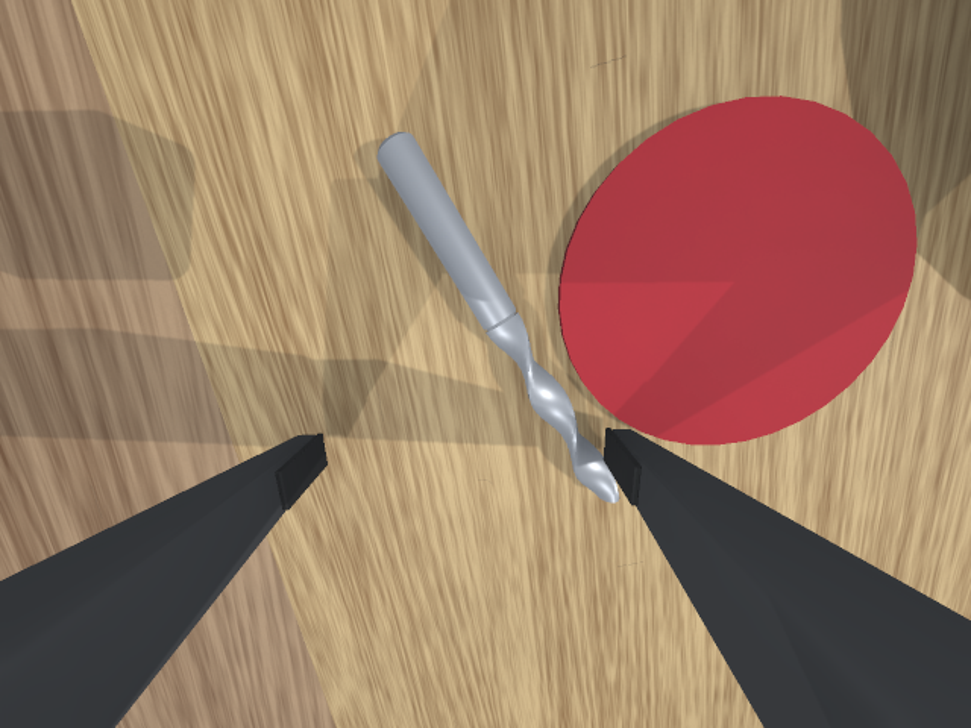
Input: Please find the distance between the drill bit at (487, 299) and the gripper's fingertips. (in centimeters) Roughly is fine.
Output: Approximately 5 cm.
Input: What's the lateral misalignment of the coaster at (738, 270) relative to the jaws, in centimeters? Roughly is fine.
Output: Right 8 cm.
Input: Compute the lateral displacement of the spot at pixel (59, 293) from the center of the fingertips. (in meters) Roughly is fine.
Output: Left 0.14 m.
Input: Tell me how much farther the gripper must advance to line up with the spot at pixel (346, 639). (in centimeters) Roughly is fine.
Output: Approximately 1 cm.
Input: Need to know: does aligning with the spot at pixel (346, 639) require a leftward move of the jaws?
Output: Yes.
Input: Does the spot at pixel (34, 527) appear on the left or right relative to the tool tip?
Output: Left.
